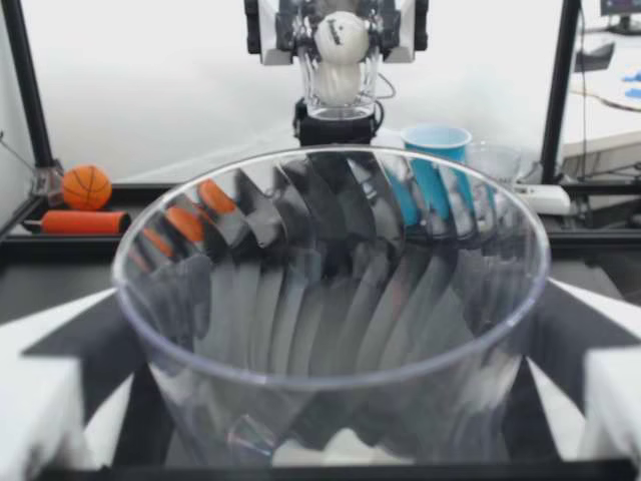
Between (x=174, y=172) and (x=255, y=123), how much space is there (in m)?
0.16

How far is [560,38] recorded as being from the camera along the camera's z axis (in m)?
0.86

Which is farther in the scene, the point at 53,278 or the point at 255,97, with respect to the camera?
the point at 255,97

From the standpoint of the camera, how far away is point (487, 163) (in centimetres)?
83.6

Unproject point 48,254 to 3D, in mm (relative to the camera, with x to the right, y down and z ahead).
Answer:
(-360, 21, 788)

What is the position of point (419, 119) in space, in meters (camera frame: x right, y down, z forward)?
(0.125, -0.187, 1.017)

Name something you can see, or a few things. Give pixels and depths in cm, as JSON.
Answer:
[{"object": "orange ball", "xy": [85, 186], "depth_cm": 88.5}, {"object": "blue cup", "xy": [436, 140], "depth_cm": 85.4}]

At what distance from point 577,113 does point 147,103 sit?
76.9cm

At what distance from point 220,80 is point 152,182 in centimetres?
19.4

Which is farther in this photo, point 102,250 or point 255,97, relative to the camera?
point 255,97

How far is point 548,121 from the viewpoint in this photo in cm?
90.9

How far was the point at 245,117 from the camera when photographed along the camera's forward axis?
1.06m

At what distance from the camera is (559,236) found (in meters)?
0.80

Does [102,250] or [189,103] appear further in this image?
[189,103]

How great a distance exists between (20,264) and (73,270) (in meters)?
0.07

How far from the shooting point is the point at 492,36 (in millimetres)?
919

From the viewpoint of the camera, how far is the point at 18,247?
79.1cm

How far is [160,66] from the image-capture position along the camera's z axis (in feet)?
3.12
